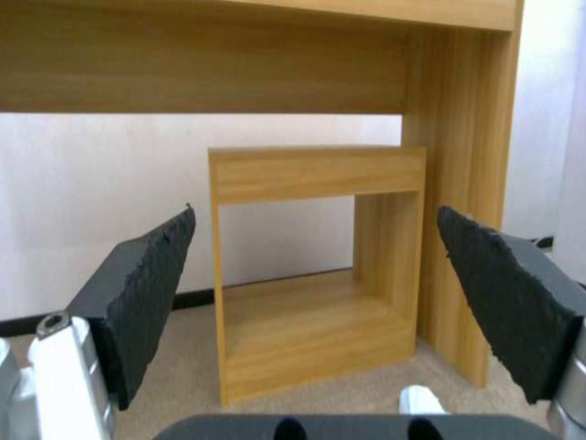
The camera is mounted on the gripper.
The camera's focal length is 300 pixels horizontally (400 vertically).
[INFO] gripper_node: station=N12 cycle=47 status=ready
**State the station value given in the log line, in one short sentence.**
The station value is N12.

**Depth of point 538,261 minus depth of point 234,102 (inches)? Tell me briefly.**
-28.6 inches, approximately.

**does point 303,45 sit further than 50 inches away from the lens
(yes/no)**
no

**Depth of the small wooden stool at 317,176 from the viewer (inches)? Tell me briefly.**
Depth: 27.4 inches.

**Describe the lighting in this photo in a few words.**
Bright and fairly even

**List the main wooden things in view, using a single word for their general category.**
Furniture

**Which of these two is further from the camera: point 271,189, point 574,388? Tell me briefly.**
Point 271,189 sits farther back.

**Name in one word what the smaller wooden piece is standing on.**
Floor

